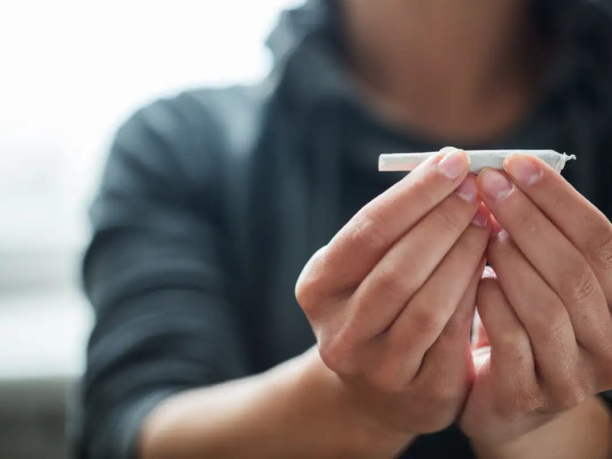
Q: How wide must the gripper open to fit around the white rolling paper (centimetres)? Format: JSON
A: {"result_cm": 1}
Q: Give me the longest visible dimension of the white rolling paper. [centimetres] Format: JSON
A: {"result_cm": 8}
